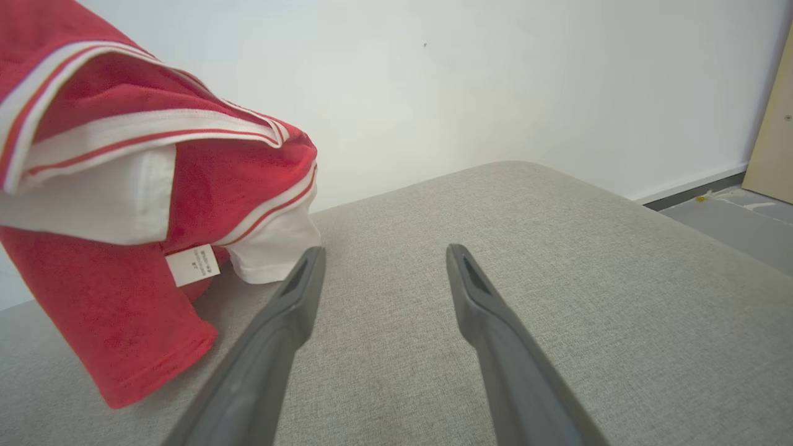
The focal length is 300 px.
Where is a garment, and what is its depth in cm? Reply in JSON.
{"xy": [150, 171], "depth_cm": 18.1}
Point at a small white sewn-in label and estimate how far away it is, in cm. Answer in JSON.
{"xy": [194, 262], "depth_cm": 23.5}
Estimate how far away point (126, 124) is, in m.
0.17
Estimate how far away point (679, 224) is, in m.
0.30
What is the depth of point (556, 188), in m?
0.40
